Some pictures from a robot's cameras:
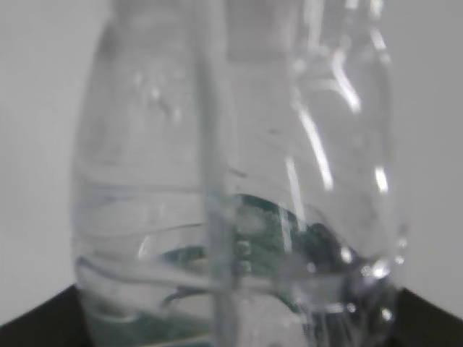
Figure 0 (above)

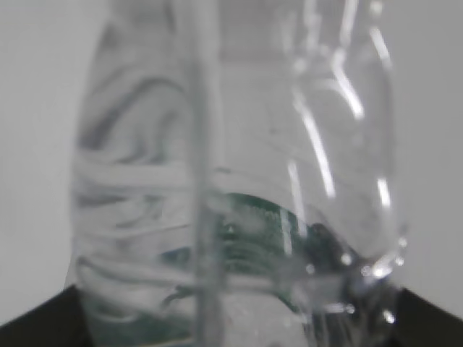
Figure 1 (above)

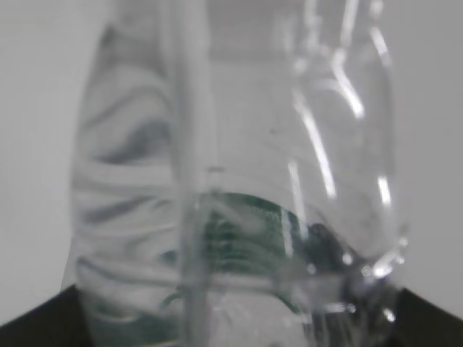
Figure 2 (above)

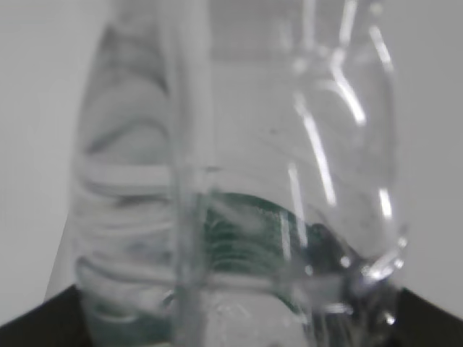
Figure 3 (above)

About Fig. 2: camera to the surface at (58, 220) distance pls 0.453 m.
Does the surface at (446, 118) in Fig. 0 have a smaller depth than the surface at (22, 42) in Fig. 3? Yes.
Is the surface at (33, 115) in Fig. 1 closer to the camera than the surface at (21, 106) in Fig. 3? Yes.
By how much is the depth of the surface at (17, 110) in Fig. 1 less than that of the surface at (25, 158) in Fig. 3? 0.082 m.
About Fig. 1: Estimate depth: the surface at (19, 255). 0.407 m.
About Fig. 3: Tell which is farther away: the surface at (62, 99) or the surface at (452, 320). The surface at (62, 99).
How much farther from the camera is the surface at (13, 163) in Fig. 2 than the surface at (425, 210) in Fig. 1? 0.075 m.
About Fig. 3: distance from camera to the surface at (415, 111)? 0.331 m.
